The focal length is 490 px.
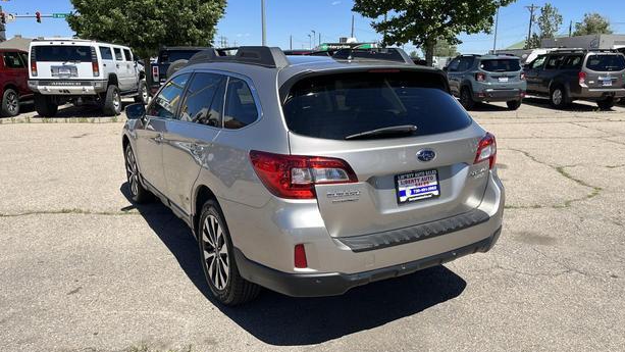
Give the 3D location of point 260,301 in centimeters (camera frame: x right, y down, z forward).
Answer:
(-38, 92, 360)

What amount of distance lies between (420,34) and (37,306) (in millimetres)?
21453

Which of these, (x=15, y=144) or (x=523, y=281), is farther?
(x=15, y=144)

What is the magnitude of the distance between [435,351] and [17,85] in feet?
51.7

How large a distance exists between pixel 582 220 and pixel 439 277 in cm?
234

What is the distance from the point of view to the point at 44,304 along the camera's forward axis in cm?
355

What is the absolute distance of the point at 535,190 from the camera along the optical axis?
21.5 ft

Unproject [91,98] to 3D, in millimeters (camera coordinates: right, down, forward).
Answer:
(-6361, -2227, 14069)

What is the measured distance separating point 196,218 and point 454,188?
1.94m

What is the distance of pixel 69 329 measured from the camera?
10.6 ft

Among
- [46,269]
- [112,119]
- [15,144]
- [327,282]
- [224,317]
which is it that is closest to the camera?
[327,282]

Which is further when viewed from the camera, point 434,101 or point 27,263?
point 27,263

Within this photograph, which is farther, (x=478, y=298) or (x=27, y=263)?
(x=27, y=263)

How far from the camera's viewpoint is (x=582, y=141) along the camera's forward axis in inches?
404

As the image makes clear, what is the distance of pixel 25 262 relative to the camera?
4.30m

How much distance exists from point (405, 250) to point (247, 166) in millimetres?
1069

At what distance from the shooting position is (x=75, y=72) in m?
13.3

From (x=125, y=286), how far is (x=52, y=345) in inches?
32.1

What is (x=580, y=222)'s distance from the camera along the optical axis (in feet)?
17.3

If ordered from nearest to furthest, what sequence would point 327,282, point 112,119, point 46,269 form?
point 327,282, point 46,269, point 112,119

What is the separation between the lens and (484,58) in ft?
50.9

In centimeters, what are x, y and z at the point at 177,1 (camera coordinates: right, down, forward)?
(-728, -942, 2646)

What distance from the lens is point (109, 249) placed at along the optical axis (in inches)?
180
